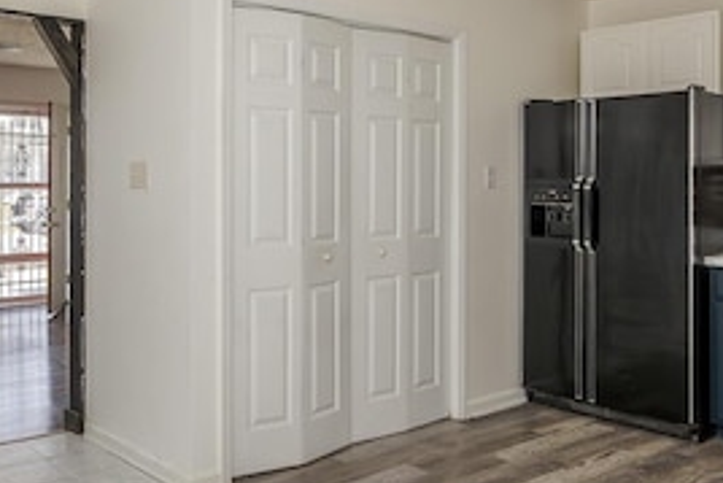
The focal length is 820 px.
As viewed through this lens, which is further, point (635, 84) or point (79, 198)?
point (635, 84)

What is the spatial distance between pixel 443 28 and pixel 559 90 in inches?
44.2

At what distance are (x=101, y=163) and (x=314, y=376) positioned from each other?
1.42 meters

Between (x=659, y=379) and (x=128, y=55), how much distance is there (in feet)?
9.99

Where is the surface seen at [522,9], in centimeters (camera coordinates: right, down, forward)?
(89, -134, 483)

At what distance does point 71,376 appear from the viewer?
404 cm

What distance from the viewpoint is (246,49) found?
3392 mm

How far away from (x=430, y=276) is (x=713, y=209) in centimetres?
143

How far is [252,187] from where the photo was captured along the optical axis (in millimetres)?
3465

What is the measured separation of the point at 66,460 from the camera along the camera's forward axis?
3620mm

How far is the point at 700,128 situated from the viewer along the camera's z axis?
4292 millimetres

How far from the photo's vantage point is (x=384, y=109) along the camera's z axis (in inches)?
161

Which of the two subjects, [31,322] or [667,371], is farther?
[31,322]

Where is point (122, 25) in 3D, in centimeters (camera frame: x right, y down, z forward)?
(-111, -100, 362)

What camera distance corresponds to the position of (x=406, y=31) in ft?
13.5

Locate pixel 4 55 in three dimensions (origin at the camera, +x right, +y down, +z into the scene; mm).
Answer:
(-3131, -1631, 6720)

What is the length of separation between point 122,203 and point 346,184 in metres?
1.06

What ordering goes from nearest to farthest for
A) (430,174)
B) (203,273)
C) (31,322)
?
(203,273), (430,174), (31,322)

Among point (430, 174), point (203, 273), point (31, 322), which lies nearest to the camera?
point (203, 273)

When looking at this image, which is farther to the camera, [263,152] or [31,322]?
[31,322]

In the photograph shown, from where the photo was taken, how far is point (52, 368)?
17.3ft

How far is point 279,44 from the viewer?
3.50 meters

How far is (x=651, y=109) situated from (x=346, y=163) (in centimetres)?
159
